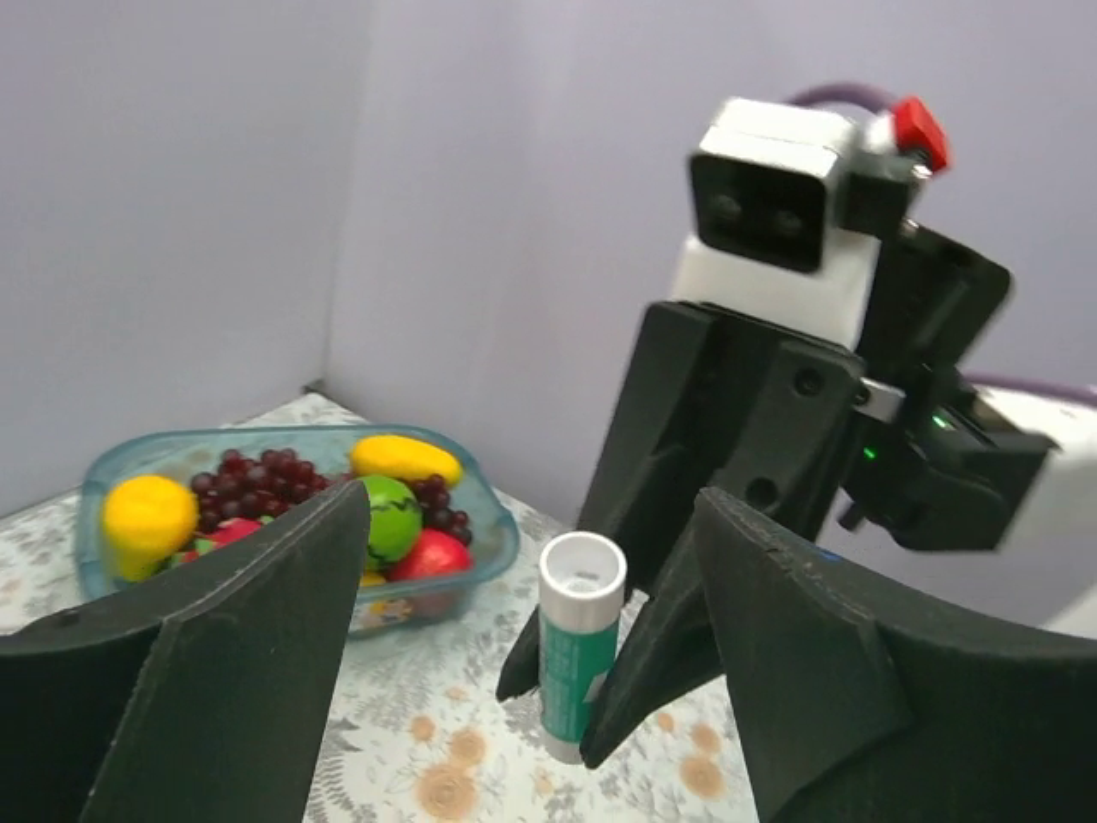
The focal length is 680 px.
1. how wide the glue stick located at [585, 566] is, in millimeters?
Somewhere near 18 mm.
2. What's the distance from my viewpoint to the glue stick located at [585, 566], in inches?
About 6.1 in.
